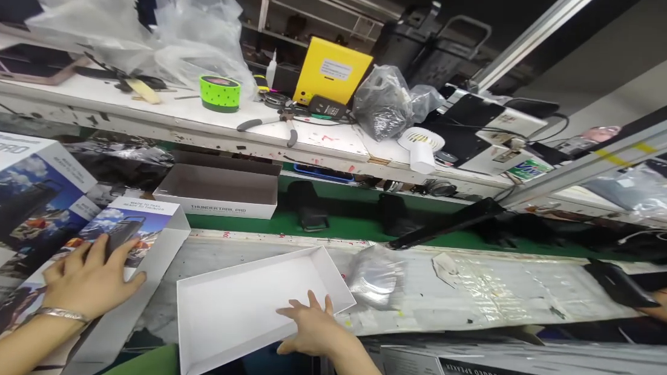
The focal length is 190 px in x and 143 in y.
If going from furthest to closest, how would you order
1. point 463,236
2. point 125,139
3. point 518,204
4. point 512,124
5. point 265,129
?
point 463,236, point 125,139, point 518,204, point 512,124, point 265,129

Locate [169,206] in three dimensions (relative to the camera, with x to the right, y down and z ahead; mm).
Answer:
(-366, 56, 366)

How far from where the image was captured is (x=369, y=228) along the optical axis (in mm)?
823

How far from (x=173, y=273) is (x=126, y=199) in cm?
27.2

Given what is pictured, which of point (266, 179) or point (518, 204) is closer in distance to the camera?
point (518, 204)

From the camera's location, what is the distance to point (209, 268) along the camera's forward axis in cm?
45.1

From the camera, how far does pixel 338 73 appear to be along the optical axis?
40.8 cm

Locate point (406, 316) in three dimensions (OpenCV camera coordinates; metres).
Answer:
(0.212, 0.514, 0.587)

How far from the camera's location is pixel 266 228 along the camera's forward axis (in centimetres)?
63.2

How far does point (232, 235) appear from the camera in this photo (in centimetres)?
55.8

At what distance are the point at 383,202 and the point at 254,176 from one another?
0.611 meters

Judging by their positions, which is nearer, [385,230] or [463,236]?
[385,230]

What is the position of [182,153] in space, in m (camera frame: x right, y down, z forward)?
(-0.499, -0.150, 0.562)

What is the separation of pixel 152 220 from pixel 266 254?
0.330 metres

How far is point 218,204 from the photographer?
1.811ft

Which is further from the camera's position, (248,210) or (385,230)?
(385,230)

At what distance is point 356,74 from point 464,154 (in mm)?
313

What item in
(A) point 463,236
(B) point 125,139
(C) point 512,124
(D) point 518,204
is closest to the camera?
(C) point 512,124

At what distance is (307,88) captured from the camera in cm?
42.6

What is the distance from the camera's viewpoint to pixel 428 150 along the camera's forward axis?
1.412 feet

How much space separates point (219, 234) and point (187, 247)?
9.7 cm

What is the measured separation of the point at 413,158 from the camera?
0.394m

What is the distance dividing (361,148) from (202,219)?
0.578m
